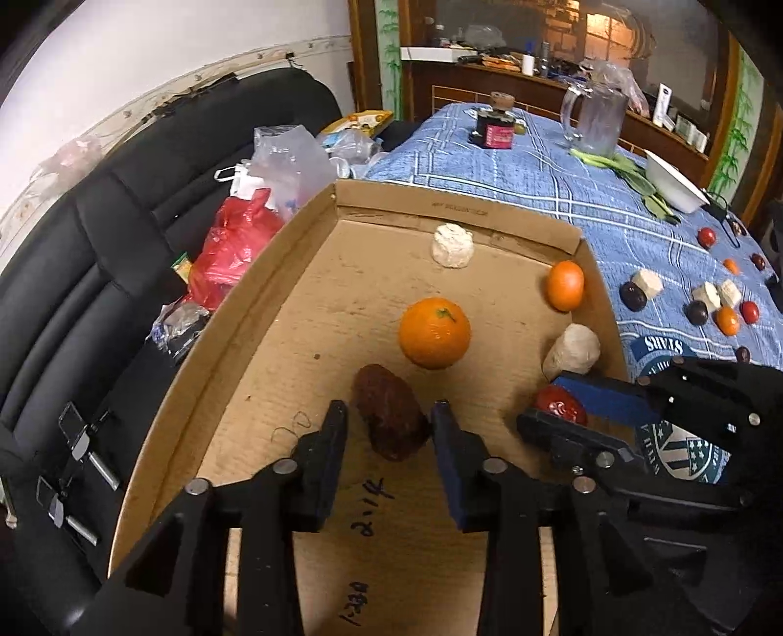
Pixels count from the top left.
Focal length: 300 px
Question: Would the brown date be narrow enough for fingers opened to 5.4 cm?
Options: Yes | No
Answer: Yes

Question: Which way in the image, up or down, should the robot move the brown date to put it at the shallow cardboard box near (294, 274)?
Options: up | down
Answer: up

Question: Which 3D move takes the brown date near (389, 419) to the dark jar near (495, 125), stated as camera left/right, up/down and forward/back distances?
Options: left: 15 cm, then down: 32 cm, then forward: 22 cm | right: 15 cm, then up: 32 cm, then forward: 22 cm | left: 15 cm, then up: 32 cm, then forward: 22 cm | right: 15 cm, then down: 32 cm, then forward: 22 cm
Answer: right: 15 cm, then up: 32 cm, then forward: 22 cm

